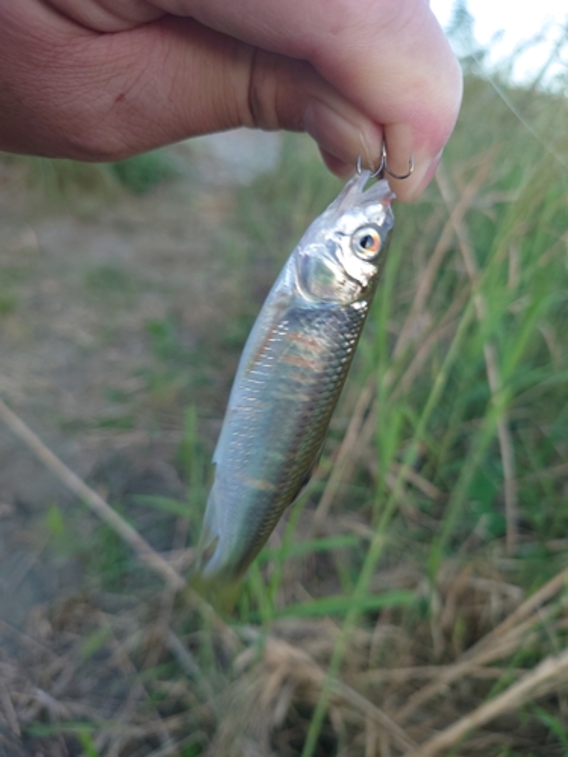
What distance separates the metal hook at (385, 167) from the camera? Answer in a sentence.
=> The distance from the camera to the metal hook at (385, 167) is 5.9 in.
